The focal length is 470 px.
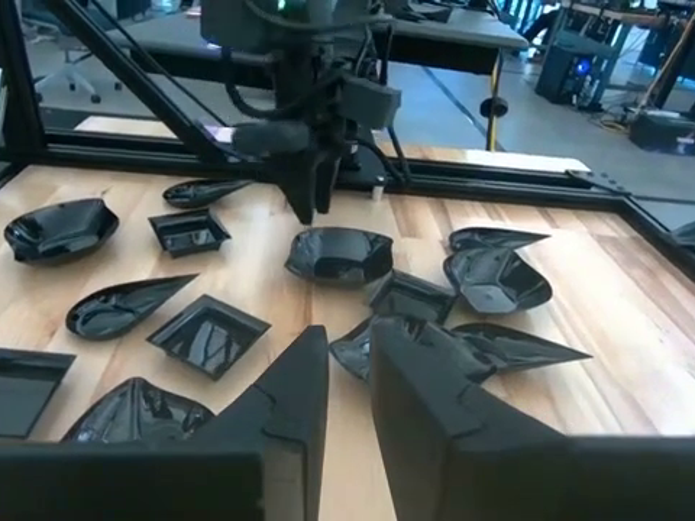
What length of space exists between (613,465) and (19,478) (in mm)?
45

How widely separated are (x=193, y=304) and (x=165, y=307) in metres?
0.029

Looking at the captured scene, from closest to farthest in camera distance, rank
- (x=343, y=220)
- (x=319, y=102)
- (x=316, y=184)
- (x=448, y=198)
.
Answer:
(x=319, y=102) → (x=316, y=184) → (x=343, y=220) → (x=448, y=198)

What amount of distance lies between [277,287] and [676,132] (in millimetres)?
4470

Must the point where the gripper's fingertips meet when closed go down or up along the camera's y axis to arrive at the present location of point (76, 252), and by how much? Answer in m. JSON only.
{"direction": "up", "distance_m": 0.026}

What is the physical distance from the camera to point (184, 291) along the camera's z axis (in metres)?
0.375

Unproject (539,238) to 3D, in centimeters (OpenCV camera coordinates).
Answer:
(19.2, -2.3, 49.2)

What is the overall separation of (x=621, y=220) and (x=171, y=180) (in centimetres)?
54.6

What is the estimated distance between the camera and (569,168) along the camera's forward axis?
0.707m

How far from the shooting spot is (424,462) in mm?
73

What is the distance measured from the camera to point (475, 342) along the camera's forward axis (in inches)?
14.10

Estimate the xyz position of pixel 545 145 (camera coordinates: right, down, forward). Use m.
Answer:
(1.464, -0.860, 3.641)

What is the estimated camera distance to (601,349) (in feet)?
1.293

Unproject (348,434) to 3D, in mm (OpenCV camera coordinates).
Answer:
(0, 107, 289)

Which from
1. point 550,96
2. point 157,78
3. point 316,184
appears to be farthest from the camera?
point 550,96

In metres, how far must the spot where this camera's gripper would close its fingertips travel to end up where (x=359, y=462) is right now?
0.192

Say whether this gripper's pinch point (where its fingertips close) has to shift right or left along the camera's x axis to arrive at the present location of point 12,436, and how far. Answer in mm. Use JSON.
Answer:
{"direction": "left", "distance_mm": 187}

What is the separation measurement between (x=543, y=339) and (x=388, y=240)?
5.69 inches

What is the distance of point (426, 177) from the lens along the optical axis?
0.602 meters

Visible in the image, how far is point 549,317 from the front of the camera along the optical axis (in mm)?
419

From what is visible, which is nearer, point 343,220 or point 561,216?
point 343,220

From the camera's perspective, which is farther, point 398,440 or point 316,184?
point 316,184

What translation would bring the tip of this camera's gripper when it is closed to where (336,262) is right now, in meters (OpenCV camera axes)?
(-0.011, -0.017, 0.287)

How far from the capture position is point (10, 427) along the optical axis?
0.247 metres

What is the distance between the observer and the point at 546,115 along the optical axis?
438.7 centimetres

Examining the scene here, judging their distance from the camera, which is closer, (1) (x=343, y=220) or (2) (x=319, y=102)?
(2) (x=319, y=102)

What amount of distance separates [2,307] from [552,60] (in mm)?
5382
